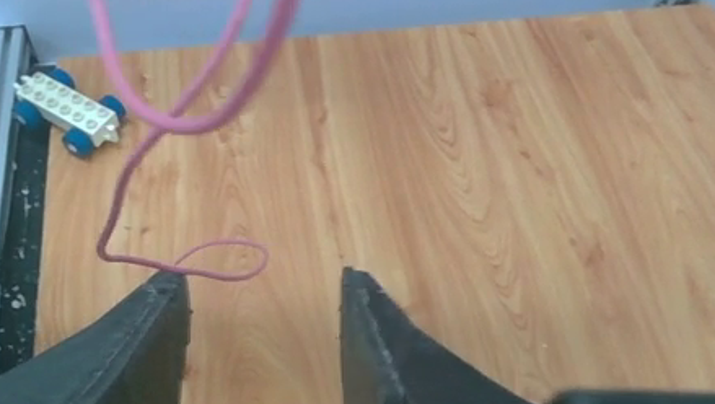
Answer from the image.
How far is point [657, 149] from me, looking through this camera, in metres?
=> I'd say 0.683 metres.
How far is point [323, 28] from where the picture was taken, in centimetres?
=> Maybe 78.0 centimetres.
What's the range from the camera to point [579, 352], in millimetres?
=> It's roughly 563 millimetres from the lens.
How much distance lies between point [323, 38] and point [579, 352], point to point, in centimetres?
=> Around 39.2 centimetres.
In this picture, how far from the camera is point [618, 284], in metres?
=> Roughly 0.599 metres from the viewpoint.
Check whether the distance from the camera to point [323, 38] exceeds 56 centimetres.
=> yes
